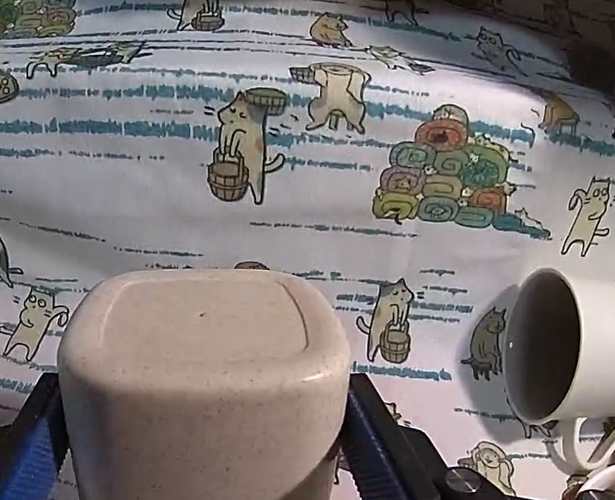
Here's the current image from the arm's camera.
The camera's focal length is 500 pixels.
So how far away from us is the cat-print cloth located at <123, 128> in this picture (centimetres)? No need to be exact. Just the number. 20
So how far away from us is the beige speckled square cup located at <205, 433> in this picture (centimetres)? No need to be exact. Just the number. 9
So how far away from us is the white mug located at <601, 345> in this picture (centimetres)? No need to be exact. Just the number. 21
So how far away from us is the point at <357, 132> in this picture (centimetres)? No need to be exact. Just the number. 22
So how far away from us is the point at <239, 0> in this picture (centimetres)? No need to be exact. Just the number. 27
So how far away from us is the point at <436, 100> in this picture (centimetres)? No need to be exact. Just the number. 21
